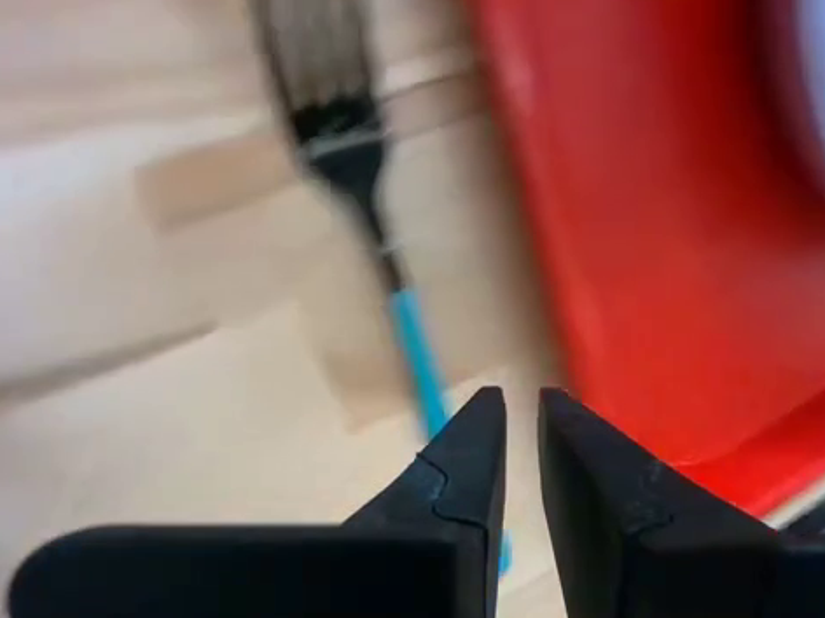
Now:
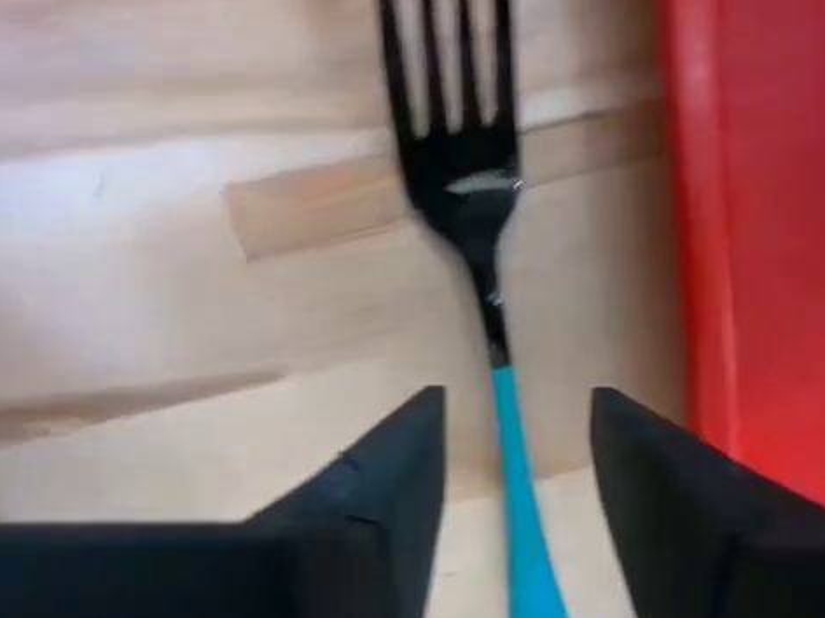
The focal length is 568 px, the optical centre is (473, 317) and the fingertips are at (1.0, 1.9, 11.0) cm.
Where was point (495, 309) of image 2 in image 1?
[384, 245]
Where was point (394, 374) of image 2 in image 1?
[307, 314]
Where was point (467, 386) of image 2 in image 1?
[371, 315]
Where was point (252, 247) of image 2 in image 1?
[162, 221]
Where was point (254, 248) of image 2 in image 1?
[163, 222]
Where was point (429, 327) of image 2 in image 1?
[331, 267]
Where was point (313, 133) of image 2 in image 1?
[207, 113]
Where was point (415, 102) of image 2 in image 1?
[293, 81]
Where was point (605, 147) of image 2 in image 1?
[452, 105]
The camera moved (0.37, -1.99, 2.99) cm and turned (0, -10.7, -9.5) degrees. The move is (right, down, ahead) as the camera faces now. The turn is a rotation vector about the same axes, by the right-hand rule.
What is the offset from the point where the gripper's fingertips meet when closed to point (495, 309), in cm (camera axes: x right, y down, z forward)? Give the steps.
Match in image 1: (384, 245)
Lens distortion: small
Without the rotation = (384, 245) rotated by (0, 10.7, 9.5) degrees = (503, 241)
Disparity in y = 241 - 309 = -68 px
Pixels from centre = 241 - 317 = -76 px
Depth = (focal length · move down - pixels from centre · move ahead) / disparity = (568 · (-1.99) - (-76) · 2.99) / (-68) = (-1130.32 - (-227.24)) / (-68) = -903.08 / (-68) = 13.3 cm
Right of the camera = (x - centre x) · depth / focal length = (495 - 473) · 13.3 / 568 = 0.5 cm
Down from the camera = (y - centre y) · depth / focal length = (309 - 317) · 13.3 / 568 = -0.2 cm
Offset = (right, down, depth) - fingertips = (0.5, -0.2, 13.3) - (1.0, 1.9, 11.0) = (-0.5, -2.1, 2.3) cm
Between the fingers? no
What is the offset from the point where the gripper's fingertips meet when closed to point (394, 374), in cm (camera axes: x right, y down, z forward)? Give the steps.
Match in image 1: (307, 314)
Lens distortion: small
Without the rotation = (307, 314) rotated by (0, 10.7, 9.5) degrees = (420, 296)
Disparity in y = 296 - 374 = -78 px
Pixels from centre = 296 - 317 = -21 px
Depth = (focal length · move down - pixels from centre · move ahead) / disparity = (568 · (-1.99) - (-21) · 2.99) / (-78) = (-1130.32 - (-62.79)) / (-78) = -1067.53 / (-78) = 13.7 cm
Right of the camera = (x - centre x) · depth / focal length = (394 - 473) · 13.7 / 568 = -1.9 cm
Down from the camera = (y - centre y) · depth / focal length = (374 - 317) · 13.7 / 568 = 1.4 cm
Offset = (right, down, depth) - fingertips = (-1.9, 1.4, 13.7) - (1.0, 1.9, 11.0) = (-2.9, -0.5, 2.7) cm
Between the fingers? no
